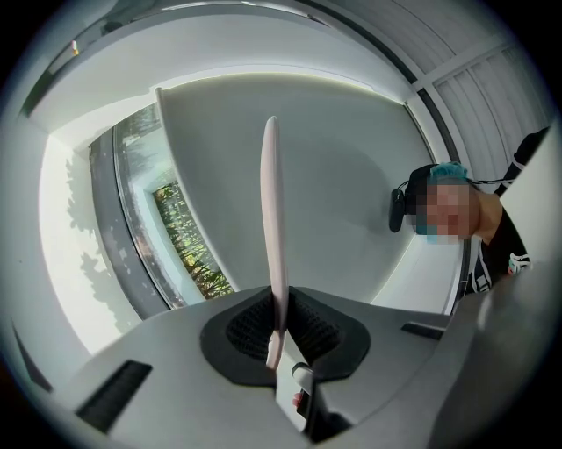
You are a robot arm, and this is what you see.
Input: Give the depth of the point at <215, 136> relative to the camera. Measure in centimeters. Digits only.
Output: 22.0
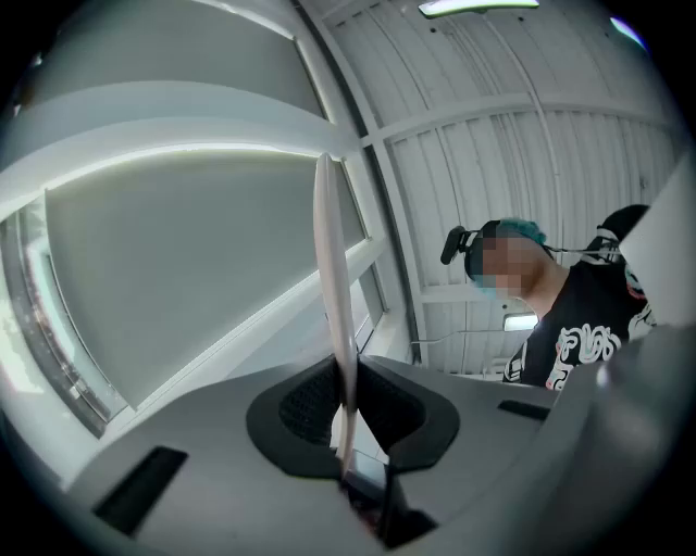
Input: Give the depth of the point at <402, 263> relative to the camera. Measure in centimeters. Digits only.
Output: 190.0
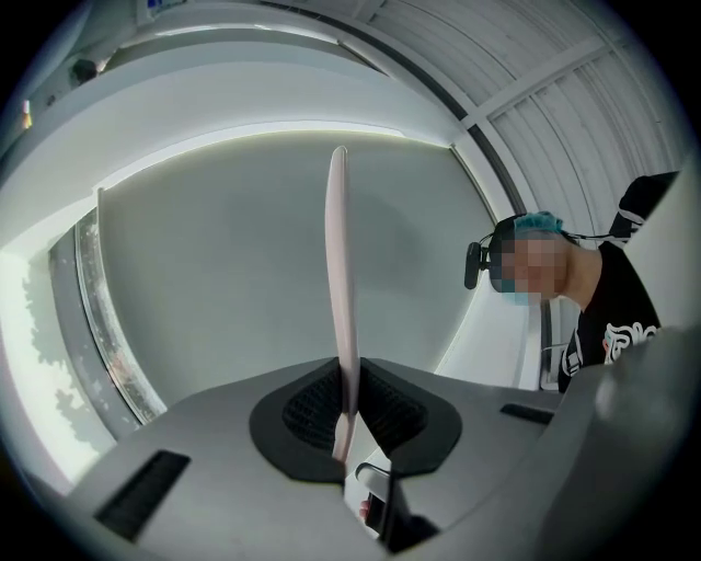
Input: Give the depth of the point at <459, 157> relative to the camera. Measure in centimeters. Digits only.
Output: 102.4
